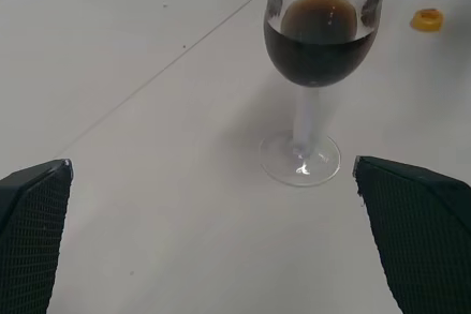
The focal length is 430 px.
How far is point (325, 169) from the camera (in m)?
0.34
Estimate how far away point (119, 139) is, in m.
0.40
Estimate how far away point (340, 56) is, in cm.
25.4
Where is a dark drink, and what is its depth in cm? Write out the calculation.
Pixel: (315, 49)
Edge pixels: (277, 67), (356, 16)
Size in pixels = sqrt((356 - 277)^2 + (67 - 16)^2) = 94 px
Physical size: about 5.7 cm
Distance = focal length * physical size / size in pixels = 430 * 5.7 / 94 = 26.1 cm
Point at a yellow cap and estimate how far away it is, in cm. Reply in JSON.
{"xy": [428, 19], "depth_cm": 46.5}
